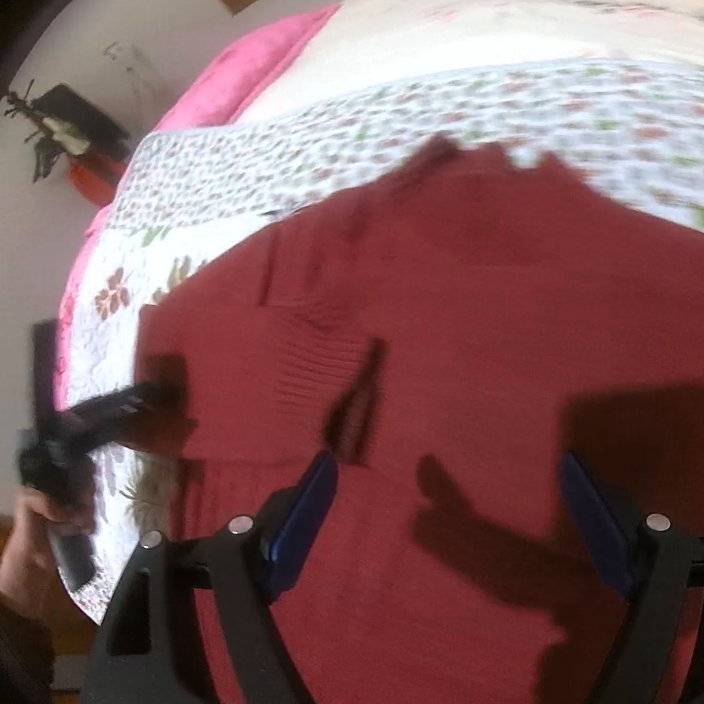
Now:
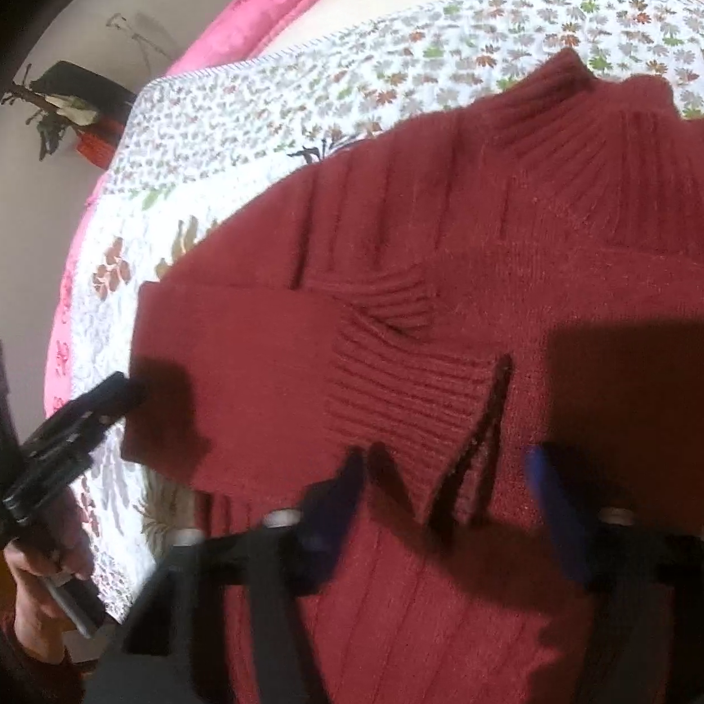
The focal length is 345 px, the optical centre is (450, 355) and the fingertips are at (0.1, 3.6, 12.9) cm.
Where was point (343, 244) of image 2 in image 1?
[292, 277]
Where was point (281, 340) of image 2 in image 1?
[250, 338]
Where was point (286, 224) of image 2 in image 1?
[256, 265]
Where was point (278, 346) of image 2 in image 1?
[248, 342]
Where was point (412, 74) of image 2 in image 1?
[345, 155]
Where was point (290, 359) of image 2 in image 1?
[255, 350]
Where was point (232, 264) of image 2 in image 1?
[216, 293]
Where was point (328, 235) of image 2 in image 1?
[284, 271]
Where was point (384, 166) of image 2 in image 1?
[321, 224]
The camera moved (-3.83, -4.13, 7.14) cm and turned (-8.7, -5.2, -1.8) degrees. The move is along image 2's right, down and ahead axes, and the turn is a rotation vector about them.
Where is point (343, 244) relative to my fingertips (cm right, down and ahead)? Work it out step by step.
Match in image 1: (292, 277)
Lens distortion: too large to triangulate
Depth by eye ≈ 14.3 cm
Right of the camera ≈ -4.8 cm
Down from the camera ≈ -4.9 cm
Offset = (right, down, depth) − fingertips = (-4.8, -4.9, 14.3) − (0.1, 3.6, 12.9) = (-4.9, -8.5, 1.4) cm
Between the fingers? no
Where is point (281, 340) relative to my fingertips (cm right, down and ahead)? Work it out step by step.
Match in image 1: (250, 338)
Lens distortion: significant, but it mostly cancels in the depth
With the camera's turn undone = (250, 338) rotated by (8.7, 5.2, 1.8) degrees = (288, 281)
Parallax in y = 281 − 340 = -59 px
Pixels from centre = 281 − 355 = -74 px
Depth = (focal length × move down − pixels from centre × move ahead) / parallax = (345 × (-4.13) − (-74) × 7.14) / (-59) = (-1424.85 − (-528.36)) / (-59) = -896.49 / (-59) = 15.2 cm
Right of the camera ≈ -8.2 cm
Down from the camera ≈ -0.7 cm
Offset = (right, down, depth) − fingertips = (-8.2, -0.7, 15.2) − (0.1, 3.6, 12.9) = (-8.3, -4.3, 2.3) cm
Between the fingers? no
